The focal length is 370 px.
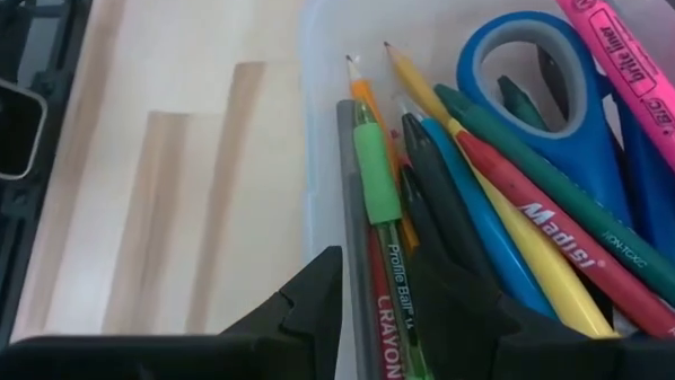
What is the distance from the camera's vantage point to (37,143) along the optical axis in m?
0.184

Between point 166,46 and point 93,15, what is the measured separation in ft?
0.188

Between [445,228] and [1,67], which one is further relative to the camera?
[1,67]

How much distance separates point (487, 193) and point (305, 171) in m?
0.074

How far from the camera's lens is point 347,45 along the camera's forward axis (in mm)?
157

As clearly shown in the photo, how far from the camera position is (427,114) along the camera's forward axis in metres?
0.125

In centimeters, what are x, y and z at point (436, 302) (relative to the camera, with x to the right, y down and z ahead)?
(2.2, 2.6, 8.2)

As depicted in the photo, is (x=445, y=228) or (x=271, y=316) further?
(x=445, y=228)

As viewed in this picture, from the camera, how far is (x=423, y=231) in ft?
0.360

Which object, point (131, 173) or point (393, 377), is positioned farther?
point (131, 173)

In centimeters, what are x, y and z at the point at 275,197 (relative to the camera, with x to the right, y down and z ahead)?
(-2.6, 0.3, 15.4)

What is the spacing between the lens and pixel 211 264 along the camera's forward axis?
157 mm

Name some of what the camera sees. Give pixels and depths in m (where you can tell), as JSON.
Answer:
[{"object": "clear end wall", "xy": [316, 126]}, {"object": "green grip", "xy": [377, 161], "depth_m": 0.122}]

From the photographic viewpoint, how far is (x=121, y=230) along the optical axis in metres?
0.174

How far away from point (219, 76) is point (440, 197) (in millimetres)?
121

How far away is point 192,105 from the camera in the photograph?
0.174 metres

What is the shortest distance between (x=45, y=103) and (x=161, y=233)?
0.313 ft

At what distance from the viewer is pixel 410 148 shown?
0.119 metres
